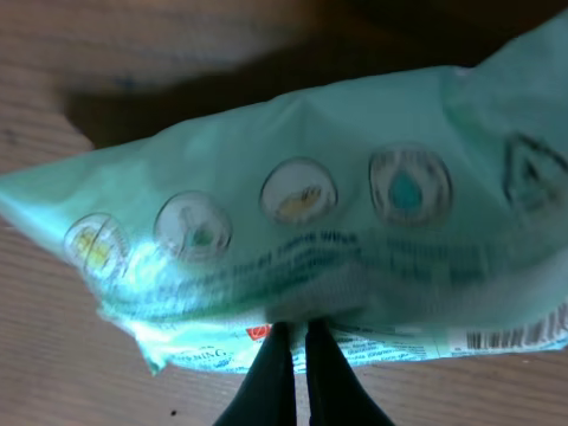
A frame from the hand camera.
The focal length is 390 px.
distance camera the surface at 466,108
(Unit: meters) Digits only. 0.074
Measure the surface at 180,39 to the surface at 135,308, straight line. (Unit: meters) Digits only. 0.062
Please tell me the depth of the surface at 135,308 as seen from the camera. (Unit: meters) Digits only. 0.093
